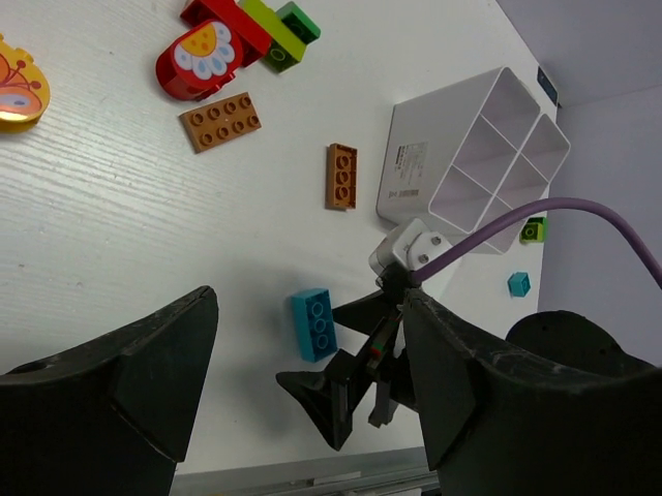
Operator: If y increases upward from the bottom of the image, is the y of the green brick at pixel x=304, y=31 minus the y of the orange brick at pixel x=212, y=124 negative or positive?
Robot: positive
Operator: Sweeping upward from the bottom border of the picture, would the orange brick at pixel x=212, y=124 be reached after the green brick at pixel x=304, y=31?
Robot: no
